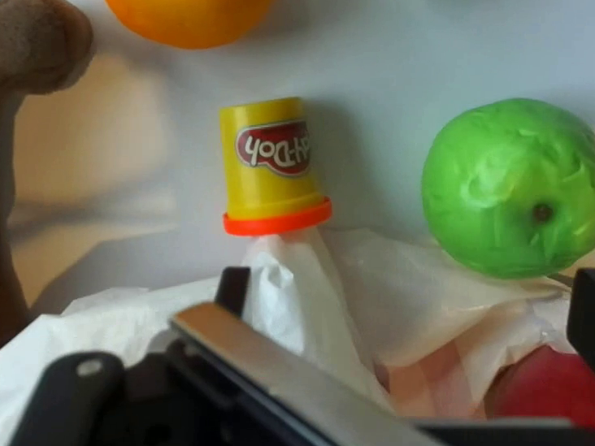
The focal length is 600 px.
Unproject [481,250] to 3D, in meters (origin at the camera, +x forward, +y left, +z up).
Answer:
(0.234, -0.072, -0.011)

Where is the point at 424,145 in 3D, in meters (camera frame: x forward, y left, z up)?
(0.299, -0.064, 0.039)

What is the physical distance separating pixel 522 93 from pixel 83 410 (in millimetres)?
259

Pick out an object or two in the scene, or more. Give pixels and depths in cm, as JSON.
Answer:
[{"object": "yellow Play-Doh tub", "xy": [270, 161], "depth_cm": 25.0}, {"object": "green apple", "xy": [518, 188], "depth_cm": 22.0}]

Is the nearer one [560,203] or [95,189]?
[560,203]

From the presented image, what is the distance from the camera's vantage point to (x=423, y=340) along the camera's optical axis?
0.913 feet

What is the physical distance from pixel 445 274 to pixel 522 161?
0.074m

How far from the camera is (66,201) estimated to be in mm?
312

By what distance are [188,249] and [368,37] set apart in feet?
0.471

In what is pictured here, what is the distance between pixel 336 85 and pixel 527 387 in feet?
0.543

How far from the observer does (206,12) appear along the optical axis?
0.760 feet

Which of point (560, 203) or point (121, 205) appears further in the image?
point (121, 205)

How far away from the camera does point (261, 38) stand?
28.2 centimetres

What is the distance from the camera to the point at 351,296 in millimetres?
284

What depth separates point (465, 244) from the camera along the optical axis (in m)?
0.237

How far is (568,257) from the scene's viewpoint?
0.229m

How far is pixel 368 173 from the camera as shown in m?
0.305
